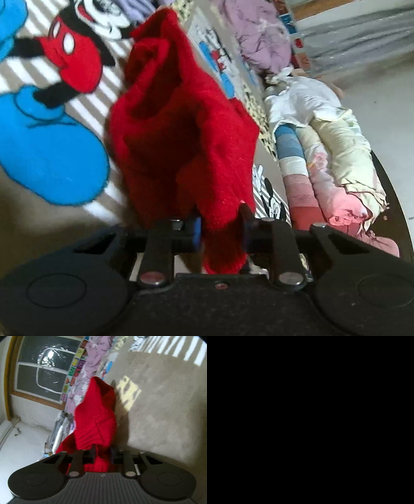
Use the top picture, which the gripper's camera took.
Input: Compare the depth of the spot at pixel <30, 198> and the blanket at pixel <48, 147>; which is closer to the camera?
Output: Should be the spot at pixel <30, 198>.
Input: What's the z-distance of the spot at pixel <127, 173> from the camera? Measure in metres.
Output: Estimated at 0.186 metres.
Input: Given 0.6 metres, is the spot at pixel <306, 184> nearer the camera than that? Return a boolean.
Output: False
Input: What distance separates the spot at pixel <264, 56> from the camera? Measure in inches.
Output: The spot at pixel <264, 56> sits about 46.3 inches away.
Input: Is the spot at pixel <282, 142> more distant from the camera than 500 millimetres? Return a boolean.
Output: True
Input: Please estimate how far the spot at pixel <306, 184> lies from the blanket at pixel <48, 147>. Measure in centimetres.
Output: Somewhere around 80.2 centimetres.
